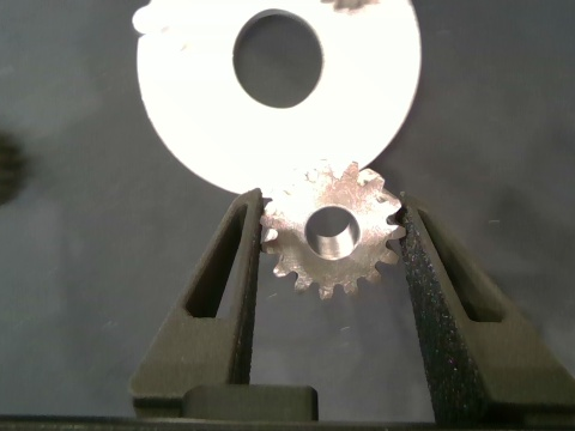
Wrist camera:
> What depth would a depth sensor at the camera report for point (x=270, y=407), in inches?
2.4
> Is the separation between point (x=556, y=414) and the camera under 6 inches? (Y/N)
Y
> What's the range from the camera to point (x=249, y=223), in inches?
4.0
